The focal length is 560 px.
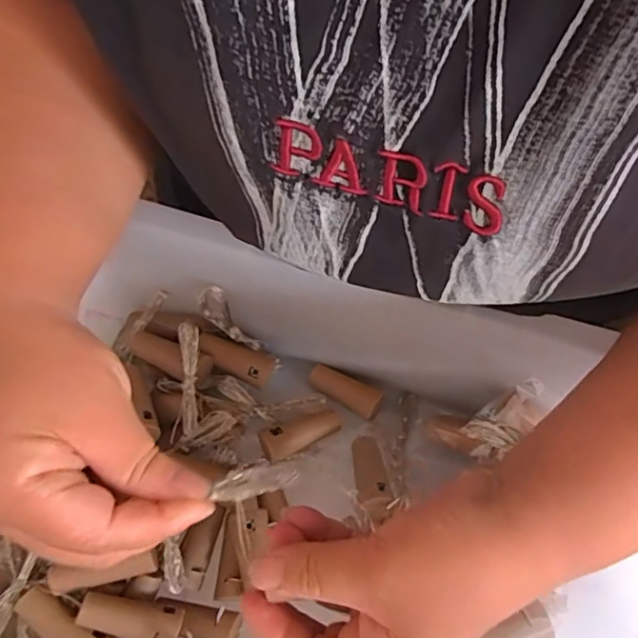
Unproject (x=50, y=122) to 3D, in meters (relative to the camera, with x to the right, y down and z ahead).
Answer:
(-0.115, -0.084, 0.270)

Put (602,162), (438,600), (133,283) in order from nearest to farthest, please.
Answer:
(602,162)
(438,600)
(133,283)

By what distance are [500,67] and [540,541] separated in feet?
0.51

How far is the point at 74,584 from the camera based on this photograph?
0.29 meters

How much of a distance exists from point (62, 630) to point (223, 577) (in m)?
0.08

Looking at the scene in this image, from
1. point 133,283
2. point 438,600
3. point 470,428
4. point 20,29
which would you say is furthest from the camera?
point 133,283

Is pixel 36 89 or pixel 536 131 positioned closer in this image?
pixel 536 131

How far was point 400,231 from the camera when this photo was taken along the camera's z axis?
21.5 cm

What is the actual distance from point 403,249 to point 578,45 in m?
0.09

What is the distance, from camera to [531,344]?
283mm

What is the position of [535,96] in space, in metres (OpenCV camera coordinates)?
(0.066, -0.066, 0.169)

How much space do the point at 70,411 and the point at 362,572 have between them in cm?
12.3

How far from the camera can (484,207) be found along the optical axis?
192mm

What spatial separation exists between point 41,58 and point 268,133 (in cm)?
12.8

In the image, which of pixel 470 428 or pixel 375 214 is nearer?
pixel 375 214

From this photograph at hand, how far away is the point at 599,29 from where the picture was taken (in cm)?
15.3

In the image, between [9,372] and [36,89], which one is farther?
[36,89]

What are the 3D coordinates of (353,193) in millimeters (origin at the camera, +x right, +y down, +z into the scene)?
(14, -46, 213)

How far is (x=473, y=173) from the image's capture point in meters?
0.19

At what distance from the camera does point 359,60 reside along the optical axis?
7.27 inches

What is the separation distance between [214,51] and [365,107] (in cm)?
5.3

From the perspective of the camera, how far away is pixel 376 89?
187 mm

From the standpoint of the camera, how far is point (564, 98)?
6.45 inches
